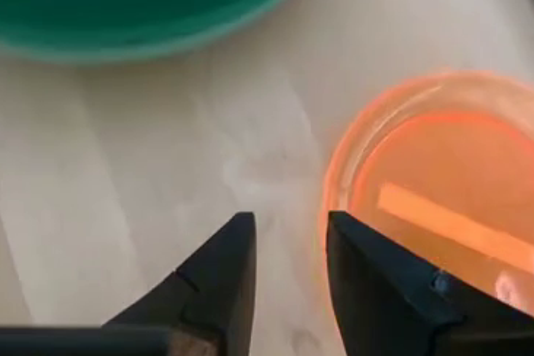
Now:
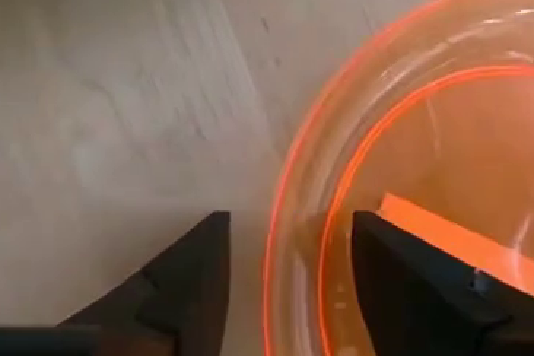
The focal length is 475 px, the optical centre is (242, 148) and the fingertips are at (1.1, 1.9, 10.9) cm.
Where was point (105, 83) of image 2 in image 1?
[234, 132]
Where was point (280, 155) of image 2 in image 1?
[326, 165]
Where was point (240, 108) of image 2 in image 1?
[304, 139]
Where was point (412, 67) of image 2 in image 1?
[396, 113]
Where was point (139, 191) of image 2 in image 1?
[255, 186]
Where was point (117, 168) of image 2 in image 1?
[243, 174]
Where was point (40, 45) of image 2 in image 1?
[202, 115]
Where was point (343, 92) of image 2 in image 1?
[359, 129]
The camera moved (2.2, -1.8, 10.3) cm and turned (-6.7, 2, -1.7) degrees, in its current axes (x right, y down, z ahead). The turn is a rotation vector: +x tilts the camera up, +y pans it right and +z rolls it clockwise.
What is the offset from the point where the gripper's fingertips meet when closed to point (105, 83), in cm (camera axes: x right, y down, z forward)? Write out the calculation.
Match in image 1: (234, 132)
Lens distortion: small
Without the rotation = (234, 132) rotated by (6.7, -2, 1.7) degrees = (219, 75)
Shift in x = 219 − 105 = 114 px
Pixels from centre = 219 − 242 = -23 px
Depth = (focal length × move right − pixels from centre × move ahead) ÷ shift = (475 × 2.2 − (-23) × 10.3) ÷ 114 = (1045 − (-236.9)) ÷ 114 = 1281.9 ÷ 114 = 11.2 cm
Right of the camera = (x − centre x) × depth ÷ focal length = (105 − 242) × 11.2 ÷ 475 = -3.2 cm
Down from the camera = (y − centre y) × depth ÷ focal length = (83 − 148) × 11.2 ÷ 475 = -1.5 cm
From the fingertips = (right, down, depth) − fingertips = (-3.2, -1.5, 11.2) − (1.1, 1.9, 10.9) = (-4.3, -3.4, 0.3) cm
Between the fingers? no
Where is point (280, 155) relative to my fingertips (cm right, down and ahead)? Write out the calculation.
Match in image 1: (326, 165)
Lens distortion: small
Without the rotation = (326, 165) rotated by (6.7, -2, 1.7) degrees = (309, 112)
Shift in y = 112 − 155 = -43 px
Pixels from centre = 112 − 148 = -36 px
Depth = (focal length × move down − pixels from centre × move ahead) ÷ shift = (475 × (-1.8) − (-36) × 10.3) ÷ (-43) = (-855 − (-370.8)) ÷ (-43) = -484.2 ÷ (-43) = 11.3 cm
Right of the camera = (x − centre x) × depth ÷ focal length = (280 − 242) × 11.3 ÷ 475 = 0.9 cm
Down from the camera = (y − centre y) × depth ÷ focal length = (155 − 148) × 11.3 ÷ 475 = 0.2 cm
From the fingertips = (right, down, depth) − fingertips = (0.9, 0.2, 11.3) − (1.1, 1.9, 10.9) = (-0.2, -1.7, 0.4) cm
Between the fingers? maybe
